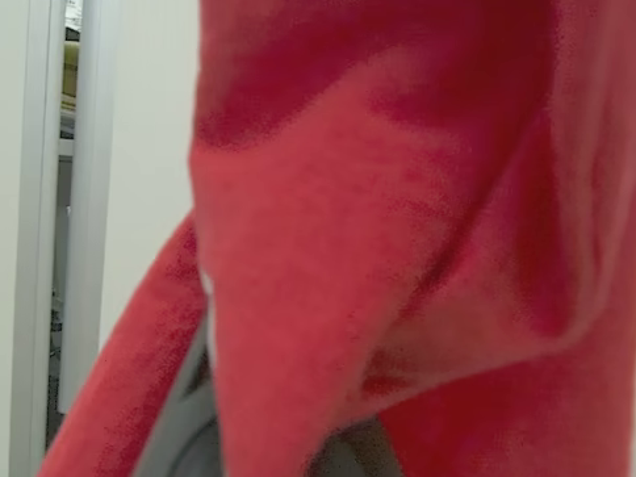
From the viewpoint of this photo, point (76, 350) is 61.0 cm away.
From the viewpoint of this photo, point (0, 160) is 56.4 cm away.
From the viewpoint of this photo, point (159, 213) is 63.4 cm away.
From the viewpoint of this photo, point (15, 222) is 57.4 cm away.
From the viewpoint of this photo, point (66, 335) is 60.6 cm away.
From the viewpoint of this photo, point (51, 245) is 59.2 cm away.
